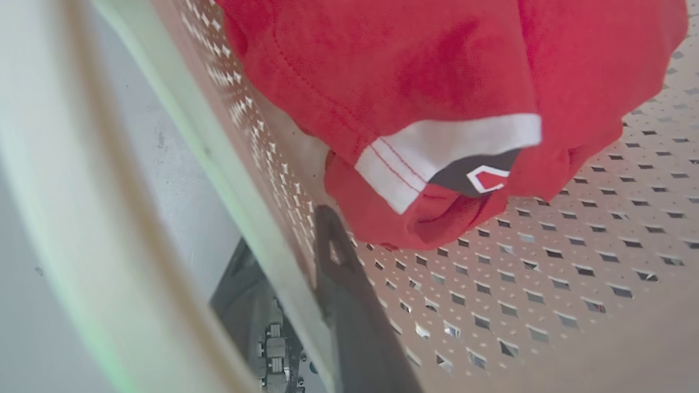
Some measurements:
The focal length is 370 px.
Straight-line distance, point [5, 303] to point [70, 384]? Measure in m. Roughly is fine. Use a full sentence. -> A straight line from point [5, 303] to point [70, 384] would be 0.16 m long.
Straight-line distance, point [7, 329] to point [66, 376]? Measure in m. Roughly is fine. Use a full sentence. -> A straight line from point [7, 329] to point [66, 376] would be 0.11 m long.
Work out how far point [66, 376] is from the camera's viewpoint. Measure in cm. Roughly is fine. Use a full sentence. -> From where the picture was taken, point [66, 376] is about 51 cm away.
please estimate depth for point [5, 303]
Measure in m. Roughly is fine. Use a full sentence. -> Measured from the camera, point [5, 303] is 0.45 m away.
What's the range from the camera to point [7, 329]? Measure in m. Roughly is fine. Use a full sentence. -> In this image, the depth of point [7, 329] is roughly 0.46 m.
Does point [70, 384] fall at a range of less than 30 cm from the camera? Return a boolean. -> False
